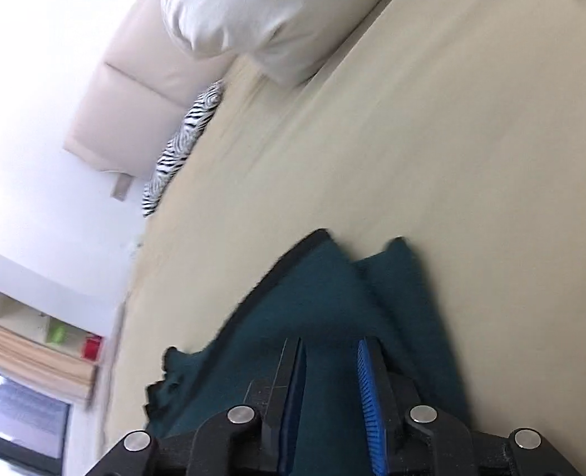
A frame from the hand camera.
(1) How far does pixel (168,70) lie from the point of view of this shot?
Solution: 137.2 cm
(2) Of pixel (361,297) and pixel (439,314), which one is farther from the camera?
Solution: pixel (361,297)
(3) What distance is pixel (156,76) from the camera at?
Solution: 139.3 cm
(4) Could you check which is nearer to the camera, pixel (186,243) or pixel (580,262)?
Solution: pixel (580,262)
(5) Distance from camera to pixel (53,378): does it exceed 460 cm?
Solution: no
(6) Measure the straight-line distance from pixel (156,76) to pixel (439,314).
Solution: 164.1 cm
